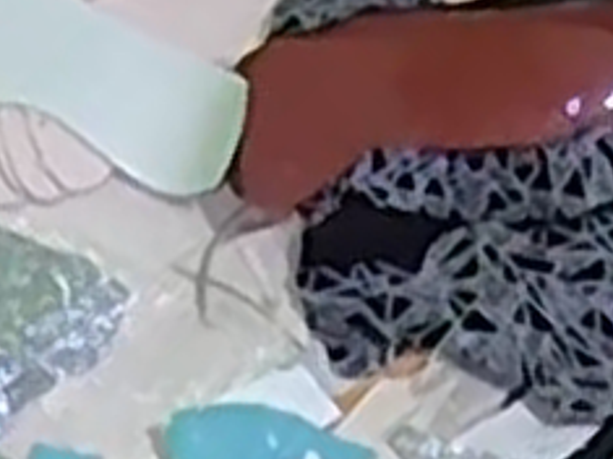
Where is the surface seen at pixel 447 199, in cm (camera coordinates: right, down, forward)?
(5.9, -1.3, 80.2)

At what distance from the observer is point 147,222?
80.5 centimetres

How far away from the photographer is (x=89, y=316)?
786 millimetres

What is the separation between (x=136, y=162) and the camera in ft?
2.64

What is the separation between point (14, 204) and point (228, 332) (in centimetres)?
10.7

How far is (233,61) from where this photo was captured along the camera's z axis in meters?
0.81

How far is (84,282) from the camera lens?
0.79 meters

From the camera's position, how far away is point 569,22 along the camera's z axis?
2.717ft

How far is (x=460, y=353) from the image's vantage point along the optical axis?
772mm

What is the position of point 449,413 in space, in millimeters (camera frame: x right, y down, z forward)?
(57, 73, 765)

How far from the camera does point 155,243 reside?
80.2cm

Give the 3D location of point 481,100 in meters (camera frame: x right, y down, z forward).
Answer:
(0.075, -0.055, 0.819)

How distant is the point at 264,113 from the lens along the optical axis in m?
0.81
